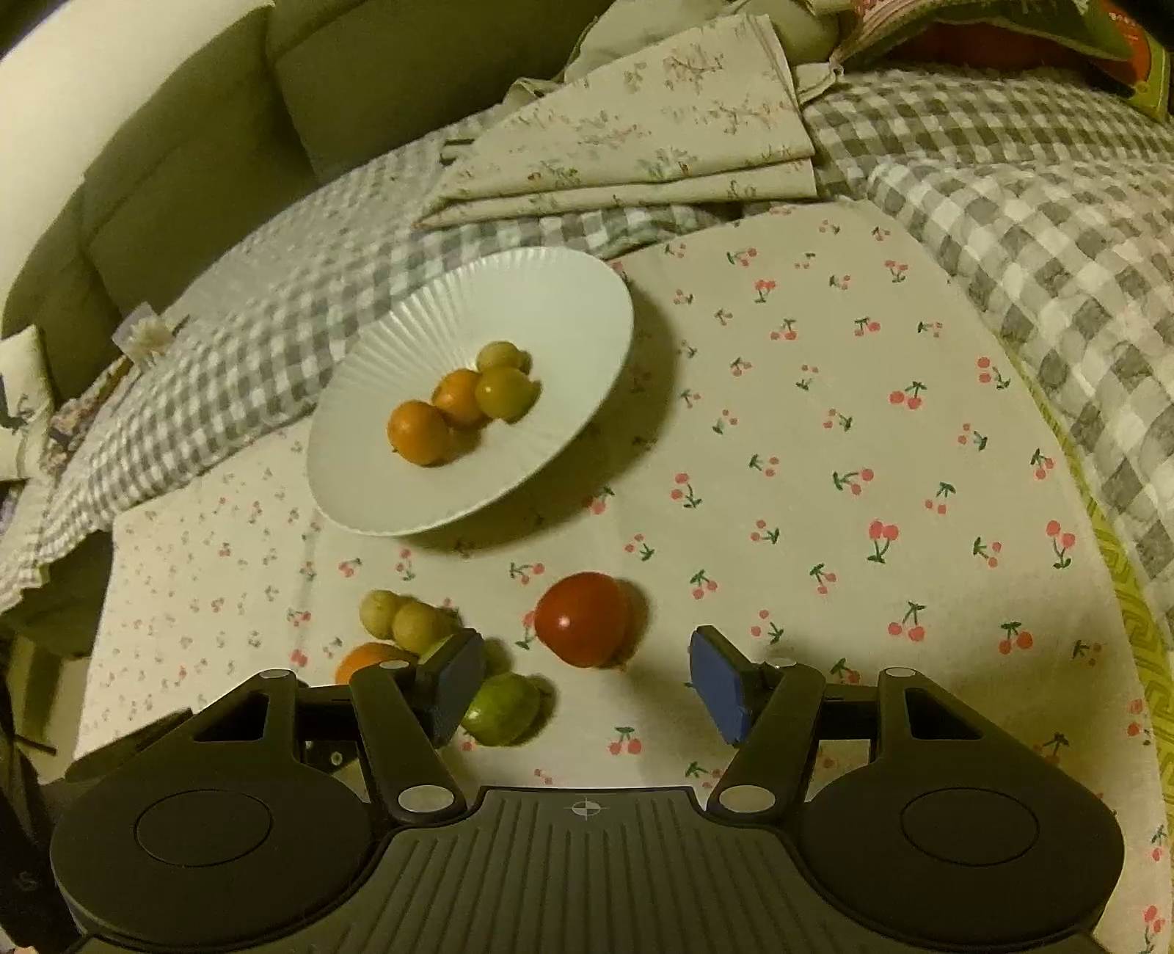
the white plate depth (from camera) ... 31.2 centimetres.
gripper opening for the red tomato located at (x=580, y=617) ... 3.5 centimetres.
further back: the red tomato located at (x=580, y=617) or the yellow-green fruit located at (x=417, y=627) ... The yellow-green fruit.
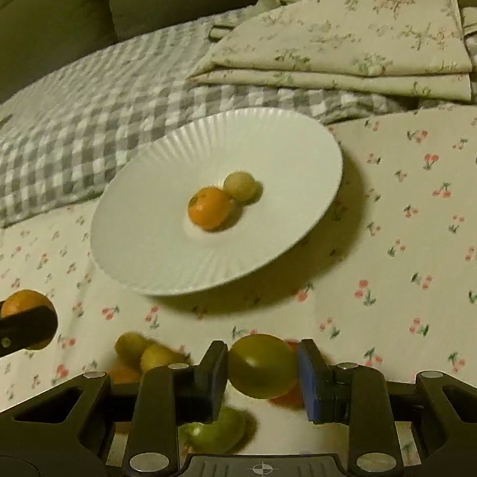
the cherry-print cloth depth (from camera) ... 23.2 centimetres.
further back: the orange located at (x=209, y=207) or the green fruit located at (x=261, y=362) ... The orange.
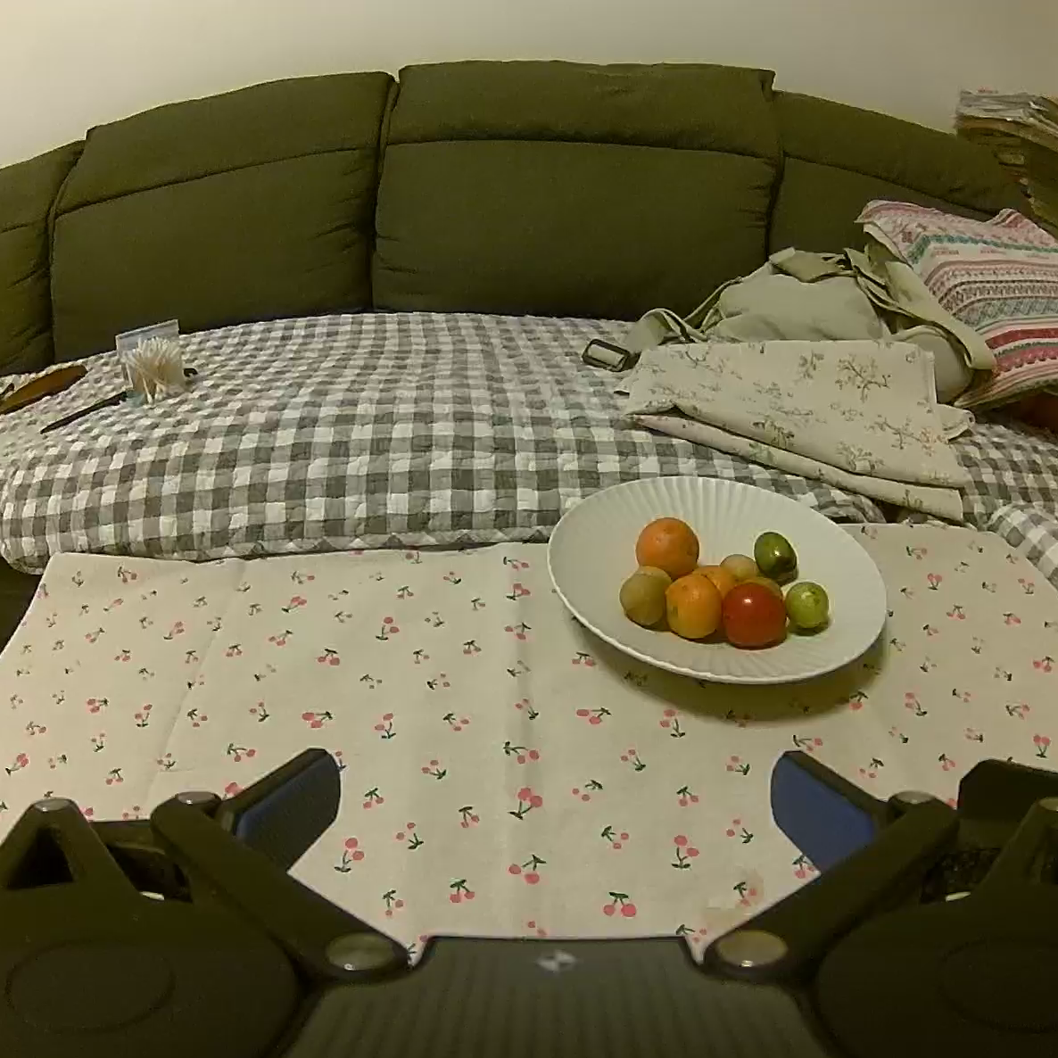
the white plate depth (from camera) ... 42.7 centimetres.
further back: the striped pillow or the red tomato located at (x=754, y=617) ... The striped pillow.
